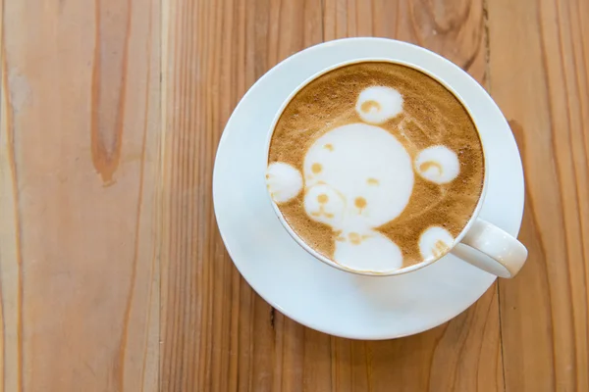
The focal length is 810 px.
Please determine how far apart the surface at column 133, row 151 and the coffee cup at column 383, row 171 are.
149 mm

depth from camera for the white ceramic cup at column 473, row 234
372 mm

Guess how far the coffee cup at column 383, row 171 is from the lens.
381 mm

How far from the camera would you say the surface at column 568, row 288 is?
442 mm

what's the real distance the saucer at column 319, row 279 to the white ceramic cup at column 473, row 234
81 mm

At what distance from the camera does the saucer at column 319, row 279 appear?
406 mm

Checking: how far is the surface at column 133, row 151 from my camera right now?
451 mm

